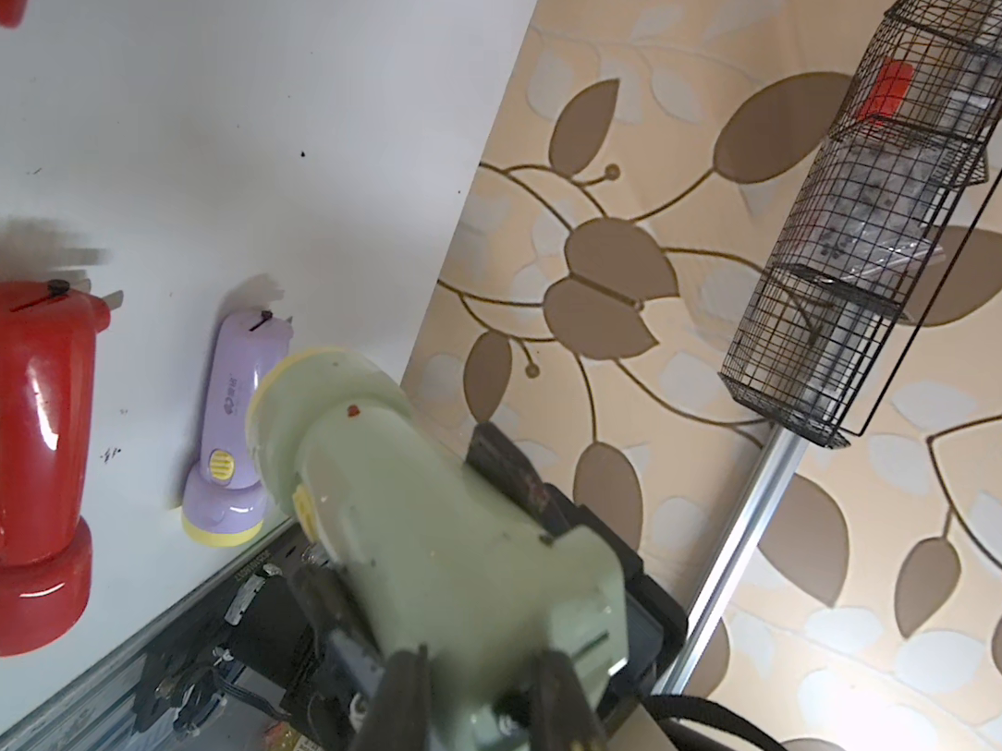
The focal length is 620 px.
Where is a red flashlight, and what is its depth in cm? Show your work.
Pixel: (18, 551)
Opposite edges: (10, 654), (37, 282)
Span in the image = sqrt((37 - 10)^2 + (654 - 282)^2) = 373 px
Real span: about 12.3 cm
Distance = focal length * real span / span in the image = 620 * 12.3 / 373 = 20.4 cm
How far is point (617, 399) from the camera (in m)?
0.72
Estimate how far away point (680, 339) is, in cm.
69.7
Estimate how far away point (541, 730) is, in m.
0.08
